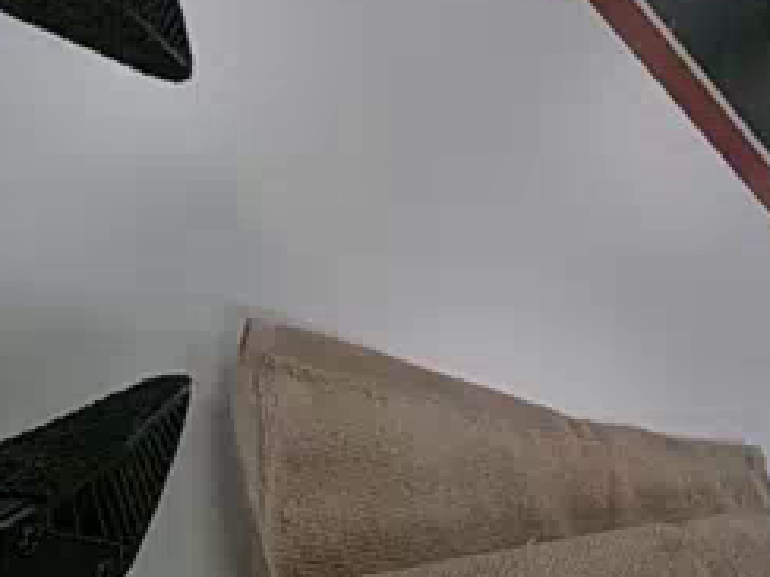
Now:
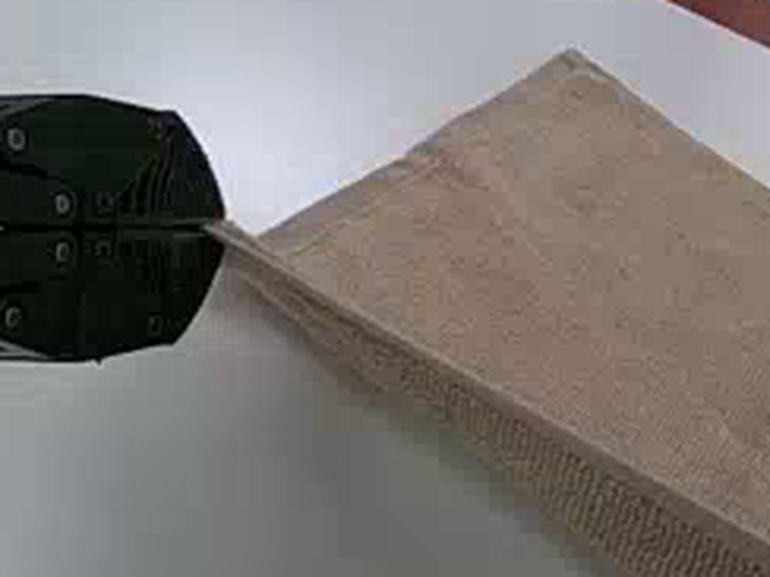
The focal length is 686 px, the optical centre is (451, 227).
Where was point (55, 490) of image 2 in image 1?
out of view
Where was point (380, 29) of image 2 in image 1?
out of view
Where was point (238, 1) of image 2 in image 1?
out of view
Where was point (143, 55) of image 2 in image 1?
out of view
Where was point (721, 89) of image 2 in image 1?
out of view
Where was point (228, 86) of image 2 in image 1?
out of view
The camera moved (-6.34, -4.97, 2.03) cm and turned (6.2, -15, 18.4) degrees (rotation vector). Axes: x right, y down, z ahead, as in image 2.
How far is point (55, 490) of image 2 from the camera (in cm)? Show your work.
Same point in image 1: out of view, so can't triangulate
Depth ≈ 19.7 cm
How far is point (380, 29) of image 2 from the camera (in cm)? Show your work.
Same point in image 1: out of view, so can't triangulate
Depth ≈ 38.9 cm
